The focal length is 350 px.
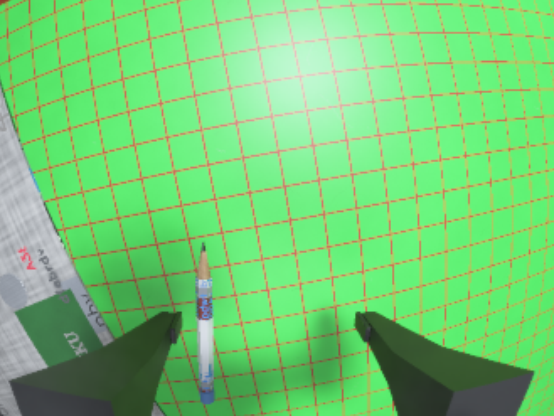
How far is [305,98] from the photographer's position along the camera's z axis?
0.180m

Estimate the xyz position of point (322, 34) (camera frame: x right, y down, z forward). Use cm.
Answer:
(2.6, -9.4, 17.5)

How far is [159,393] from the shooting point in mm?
206

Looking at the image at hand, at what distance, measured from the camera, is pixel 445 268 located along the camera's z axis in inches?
8.05

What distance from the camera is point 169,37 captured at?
0.554ft

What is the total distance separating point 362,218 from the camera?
0.637ft

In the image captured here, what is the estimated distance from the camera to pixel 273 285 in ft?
0.647

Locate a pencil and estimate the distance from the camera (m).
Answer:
[204, 329], 0.190 m

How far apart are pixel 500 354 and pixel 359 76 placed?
23.0cm

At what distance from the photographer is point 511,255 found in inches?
8.18

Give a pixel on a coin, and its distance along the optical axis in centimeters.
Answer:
(12, 290), 18.1 centimeters

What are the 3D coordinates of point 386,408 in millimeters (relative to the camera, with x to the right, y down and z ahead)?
(83, 145, 222)

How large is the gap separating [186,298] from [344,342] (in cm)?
10.1

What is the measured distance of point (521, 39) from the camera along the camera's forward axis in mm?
182

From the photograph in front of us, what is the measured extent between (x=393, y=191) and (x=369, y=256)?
4.0 cm

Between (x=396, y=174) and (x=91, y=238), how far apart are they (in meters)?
0.178
